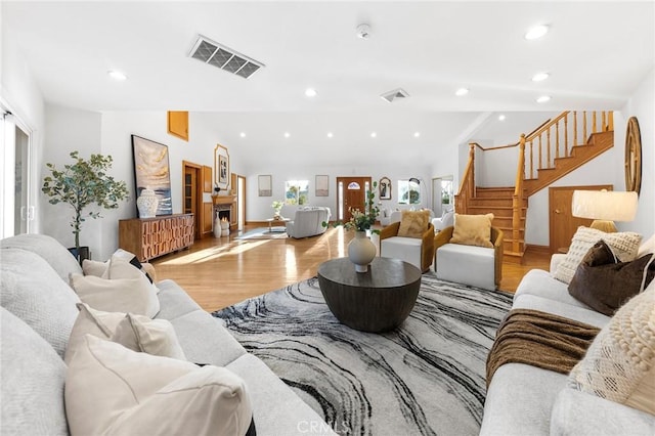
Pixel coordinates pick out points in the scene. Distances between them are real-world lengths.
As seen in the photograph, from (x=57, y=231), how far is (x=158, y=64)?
2.74 metres

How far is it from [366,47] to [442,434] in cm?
251

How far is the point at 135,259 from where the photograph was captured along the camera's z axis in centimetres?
175

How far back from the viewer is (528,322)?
1305 millimetres

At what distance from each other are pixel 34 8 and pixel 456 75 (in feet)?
10.8

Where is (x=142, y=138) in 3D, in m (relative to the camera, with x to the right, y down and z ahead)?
(-3.28, -1.41, 4.62)

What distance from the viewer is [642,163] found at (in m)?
2.77

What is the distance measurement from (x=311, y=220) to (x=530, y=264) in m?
4.69

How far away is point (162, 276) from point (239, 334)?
2192 mm

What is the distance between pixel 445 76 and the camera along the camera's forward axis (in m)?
2.57

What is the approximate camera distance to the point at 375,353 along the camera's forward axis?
5.82 ft

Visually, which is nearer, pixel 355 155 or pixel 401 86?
pixel 401 86

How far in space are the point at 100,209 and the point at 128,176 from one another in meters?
0.86

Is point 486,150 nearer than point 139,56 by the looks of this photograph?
No

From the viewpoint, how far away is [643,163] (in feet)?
9.01

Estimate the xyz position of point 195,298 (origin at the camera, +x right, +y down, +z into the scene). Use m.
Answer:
(-1.42, 0.87, 2.81)

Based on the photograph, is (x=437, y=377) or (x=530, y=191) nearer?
(x=437, y=377)

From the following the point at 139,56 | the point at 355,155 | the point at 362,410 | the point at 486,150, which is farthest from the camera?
the point at 355,155

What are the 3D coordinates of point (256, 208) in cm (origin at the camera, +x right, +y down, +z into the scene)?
(-287, -39, 1051)

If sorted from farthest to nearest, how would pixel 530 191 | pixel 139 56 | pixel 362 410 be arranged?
1. pixel 530 191
2. pixel 139 56
3. pixel 362 410

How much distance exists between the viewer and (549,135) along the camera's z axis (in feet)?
16.2

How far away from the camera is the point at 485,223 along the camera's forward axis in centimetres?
331

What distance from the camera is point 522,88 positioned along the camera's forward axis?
2.84 metres
